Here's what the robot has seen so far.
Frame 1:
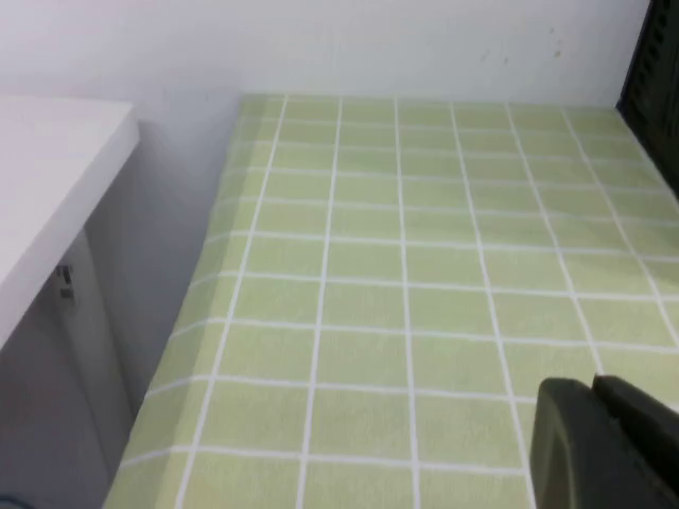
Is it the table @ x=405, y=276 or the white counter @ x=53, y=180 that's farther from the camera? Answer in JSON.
{"result": "white counter"}

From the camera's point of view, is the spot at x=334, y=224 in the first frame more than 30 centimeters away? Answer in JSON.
{"result": true}

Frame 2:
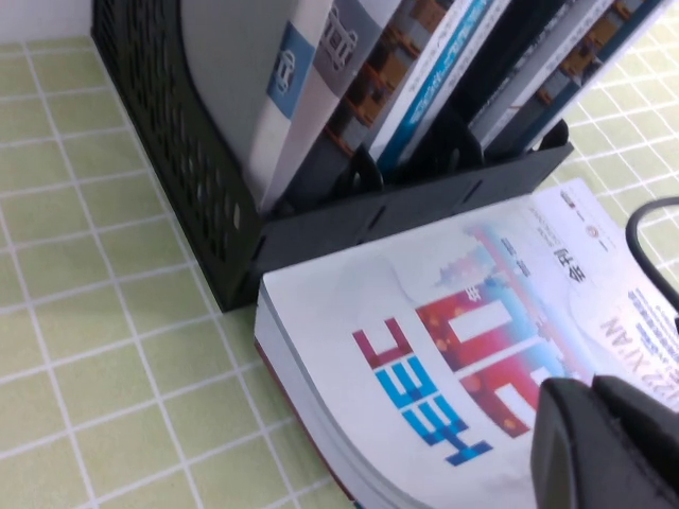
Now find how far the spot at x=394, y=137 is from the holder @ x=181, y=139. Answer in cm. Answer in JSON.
{"result_cm": 13.7}

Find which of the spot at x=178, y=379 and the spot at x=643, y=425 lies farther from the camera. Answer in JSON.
{"result": "spot at x=178, y=379"}

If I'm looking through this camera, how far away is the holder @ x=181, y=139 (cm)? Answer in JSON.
{"result_cm": 41.4}

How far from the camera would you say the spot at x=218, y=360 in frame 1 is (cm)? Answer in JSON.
{"result_cm": 33.4}

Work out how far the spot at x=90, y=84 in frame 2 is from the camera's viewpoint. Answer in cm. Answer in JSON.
{"result_cm": 49.8}

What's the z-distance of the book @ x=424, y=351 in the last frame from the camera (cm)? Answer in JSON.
{"result_cm": 41.0}

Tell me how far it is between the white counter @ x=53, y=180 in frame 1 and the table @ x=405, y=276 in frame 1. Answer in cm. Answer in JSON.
{"result_cm": 27.2}

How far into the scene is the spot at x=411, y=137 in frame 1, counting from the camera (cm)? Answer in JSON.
{"result_cm": 54.1}

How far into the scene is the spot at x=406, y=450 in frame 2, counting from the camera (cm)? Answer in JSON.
{"result_cm": 36.4}

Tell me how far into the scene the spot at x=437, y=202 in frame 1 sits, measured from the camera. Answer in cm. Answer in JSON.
{"result_cm": 46.3}

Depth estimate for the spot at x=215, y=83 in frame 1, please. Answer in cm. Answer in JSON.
{"result_cm": 59.1}

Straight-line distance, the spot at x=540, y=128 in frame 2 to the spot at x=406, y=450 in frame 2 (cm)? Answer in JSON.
{"result_cm": 24.0}

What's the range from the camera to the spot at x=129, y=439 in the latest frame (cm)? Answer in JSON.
{"result_cm": 36.3}

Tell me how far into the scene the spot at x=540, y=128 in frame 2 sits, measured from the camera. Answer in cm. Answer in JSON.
{"result_cm": 45.2}

